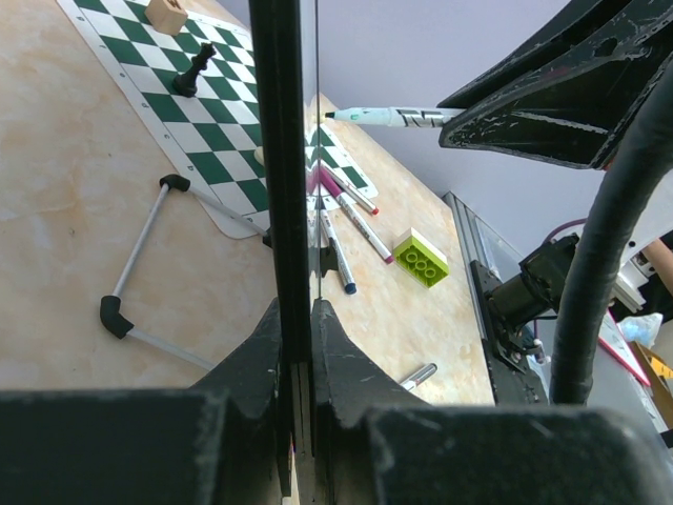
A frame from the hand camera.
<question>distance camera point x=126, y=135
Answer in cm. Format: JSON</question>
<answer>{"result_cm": 34.6}</answer>
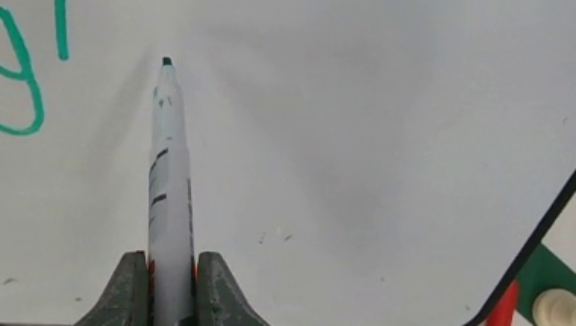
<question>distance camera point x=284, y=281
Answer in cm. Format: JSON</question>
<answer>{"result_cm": 29.0}</answer>
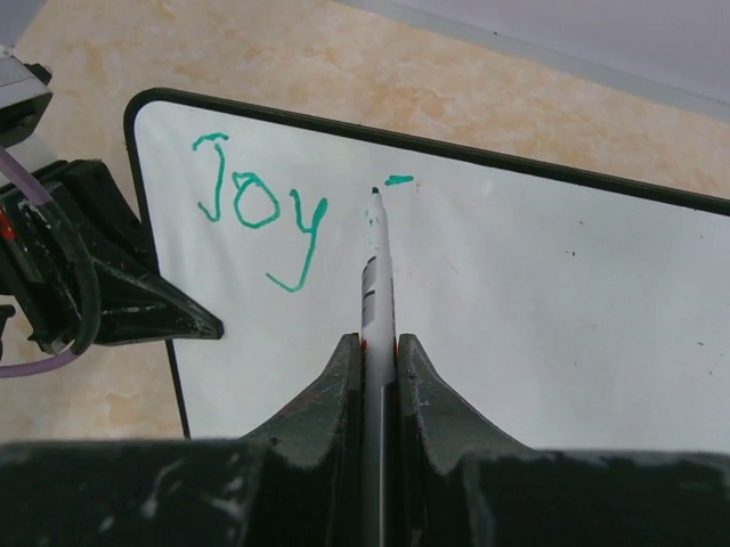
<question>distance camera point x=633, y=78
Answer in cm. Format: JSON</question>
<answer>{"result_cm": 46.4}</answer>
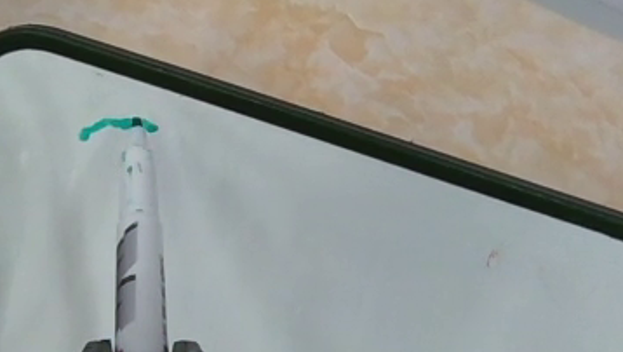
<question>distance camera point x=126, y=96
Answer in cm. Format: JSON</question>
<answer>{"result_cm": 20.3}</answer>
